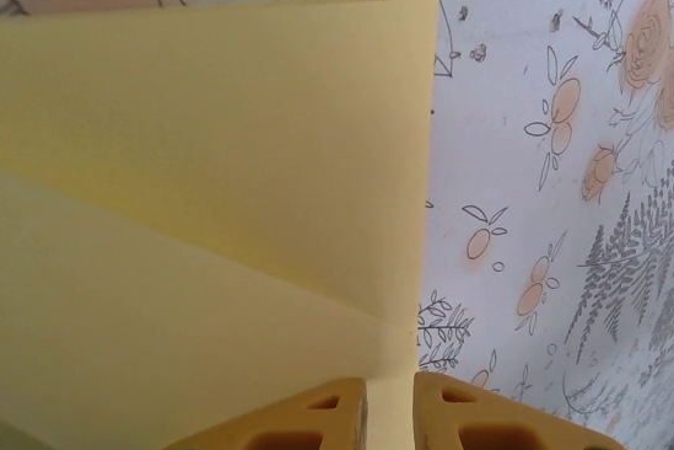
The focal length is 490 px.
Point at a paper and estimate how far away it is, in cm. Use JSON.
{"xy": [209, 177], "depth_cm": 6.1}
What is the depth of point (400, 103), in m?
0.078
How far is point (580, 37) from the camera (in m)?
0.114
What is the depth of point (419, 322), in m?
0.112
